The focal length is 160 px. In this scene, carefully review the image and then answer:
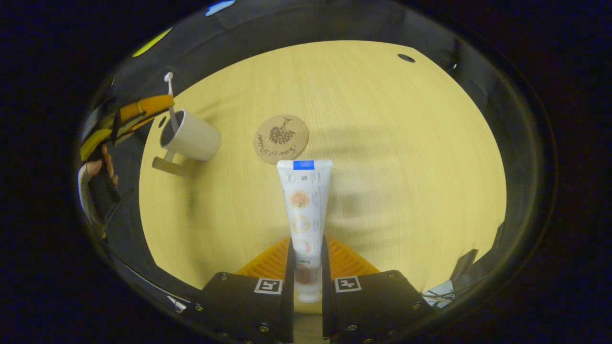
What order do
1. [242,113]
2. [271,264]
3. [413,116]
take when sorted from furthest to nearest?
[242,113], [413,116], [271,264]

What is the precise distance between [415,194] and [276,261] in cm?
20.2

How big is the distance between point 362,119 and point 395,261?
0.824 ft

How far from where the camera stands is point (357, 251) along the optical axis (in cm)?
17.8

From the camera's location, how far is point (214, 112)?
0.271 meters

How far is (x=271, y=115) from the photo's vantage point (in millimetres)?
241

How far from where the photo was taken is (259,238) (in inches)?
8.01

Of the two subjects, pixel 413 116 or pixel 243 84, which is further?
pixel 243 84

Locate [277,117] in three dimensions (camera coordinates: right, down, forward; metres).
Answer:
(-0.050, -0.112, 0.237)

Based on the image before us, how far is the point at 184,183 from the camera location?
0.818 feet

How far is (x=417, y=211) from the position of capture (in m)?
0.174

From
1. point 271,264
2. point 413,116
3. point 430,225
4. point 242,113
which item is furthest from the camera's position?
point 242,113

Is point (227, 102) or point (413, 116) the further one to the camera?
point (227, 102)

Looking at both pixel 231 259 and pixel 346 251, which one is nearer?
pixel 346 251

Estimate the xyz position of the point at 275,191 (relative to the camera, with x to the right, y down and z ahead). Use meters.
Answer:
(-0.045, 0.026, 0.213)

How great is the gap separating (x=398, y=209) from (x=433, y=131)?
6.73 inches

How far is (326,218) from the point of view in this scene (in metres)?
0.195

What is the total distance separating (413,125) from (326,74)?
0.657 ft

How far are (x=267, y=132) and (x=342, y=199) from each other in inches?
6.50

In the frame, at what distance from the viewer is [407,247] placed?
16.5cm

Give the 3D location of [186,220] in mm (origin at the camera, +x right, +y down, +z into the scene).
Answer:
(-253, 107, 233)

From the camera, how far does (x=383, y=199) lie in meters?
0.187

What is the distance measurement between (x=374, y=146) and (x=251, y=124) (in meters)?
0.206
